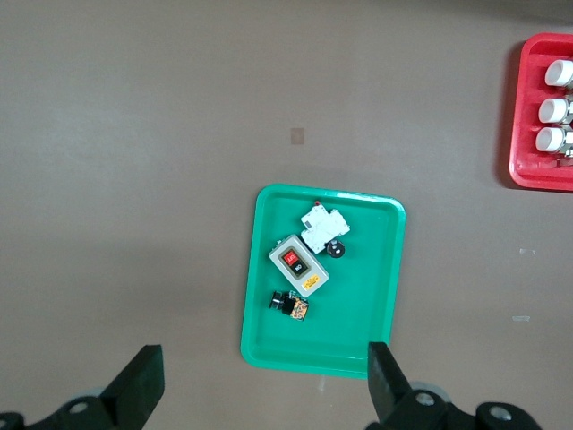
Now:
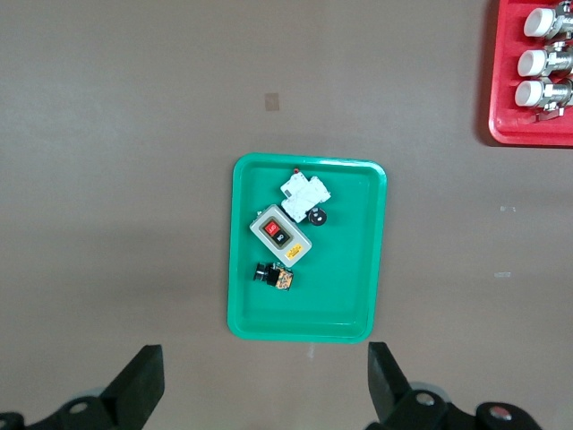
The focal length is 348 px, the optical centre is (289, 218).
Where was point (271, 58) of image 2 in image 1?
[299, 95]
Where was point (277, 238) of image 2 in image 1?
[295, 268]
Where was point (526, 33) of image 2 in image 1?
[548, 82]
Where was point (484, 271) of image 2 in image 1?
[502, 314]
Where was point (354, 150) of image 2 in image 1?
[375, 186]
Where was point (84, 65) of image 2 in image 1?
[125, 95]
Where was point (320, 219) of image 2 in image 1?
[338, 251]
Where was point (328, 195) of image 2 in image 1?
[347, 228]
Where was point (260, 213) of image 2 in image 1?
[279, 242]
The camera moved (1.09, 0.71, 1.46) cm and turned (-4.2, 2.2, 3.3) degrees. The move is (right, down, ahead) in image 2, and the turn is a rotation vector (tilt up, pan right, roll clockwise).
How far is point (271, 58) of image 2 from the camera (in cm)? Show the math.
Match in image 1: (299, 95)
Lens distortion: small
Without the rotation = (299, 95) rotated by (4.2, -2.2, -3.3) degrees = (278, 65)
Disparity in x = 278 - 271 = 7 px, too small to triangulate
Depth by eye ~ 58.0 cm
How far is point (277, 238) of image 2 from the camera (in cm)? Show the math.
Match in image 1: (295, 268)
Lens distortion: small
Without the rotation = (295, 268) rotated by (4.2, -2.2, -3.3) degrees = (284, 242)
Disparity in x = 284 - 277 = 7 px, too small to triangulate
Depth by eye ~ 57.4 cm
